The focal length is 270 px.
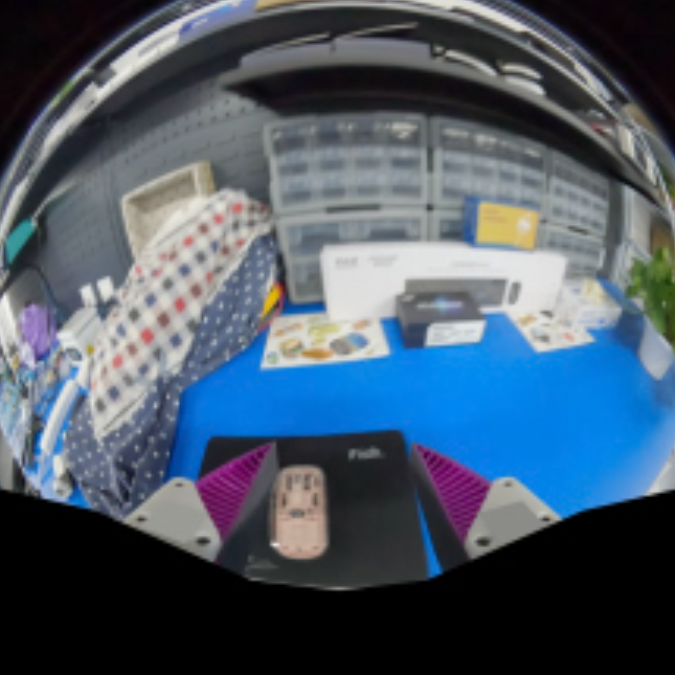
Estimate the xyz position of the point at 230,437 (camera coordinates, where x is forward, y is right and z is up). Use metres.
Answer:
(0.334, -0.145, -0.135)

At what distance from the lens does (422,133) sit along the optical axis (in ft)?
1.194

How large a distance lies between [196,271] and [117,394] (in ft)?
0.791

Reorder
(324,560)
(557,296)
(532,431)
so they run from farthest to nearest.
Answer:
(557,296) > (532,431) > (324,560)

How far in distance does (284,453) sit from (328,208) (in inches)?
16.24

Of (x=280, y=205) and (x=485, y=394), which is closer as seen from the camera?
(x=485, y=394)

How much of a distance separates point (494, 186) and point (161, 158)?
800 mm

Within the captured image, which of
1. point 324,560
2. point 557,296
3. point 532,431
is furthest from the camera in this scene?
point 557,296

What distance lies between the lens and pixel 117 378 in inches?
12.63

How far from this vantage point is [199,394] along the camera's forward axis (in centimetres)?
40.8

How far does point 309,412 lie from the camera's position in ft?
1.203

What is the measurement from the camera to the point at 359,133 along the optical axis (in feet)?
1.229

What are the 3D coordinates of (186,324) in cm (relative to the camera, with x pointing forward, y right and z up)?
(39.3, -24.1, 2.1)

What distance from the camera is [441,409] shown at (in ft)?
1.135

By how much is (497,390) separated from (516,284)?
257mm

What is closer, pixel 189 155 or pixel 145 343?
pixel 145 343

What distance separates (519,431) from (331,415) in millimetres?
262

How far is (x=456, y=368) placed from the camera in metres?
0.403

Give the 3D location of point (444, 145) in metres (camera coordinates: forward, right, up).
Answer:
(0.375, 0.191, 0.346)

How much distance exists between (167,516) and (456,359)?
438 millimetres

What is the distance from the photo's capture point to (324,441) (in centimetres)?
32.3

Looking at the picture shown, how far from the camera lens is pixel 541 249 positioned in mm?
481

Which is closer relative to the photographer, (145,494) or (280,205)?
(145,494)
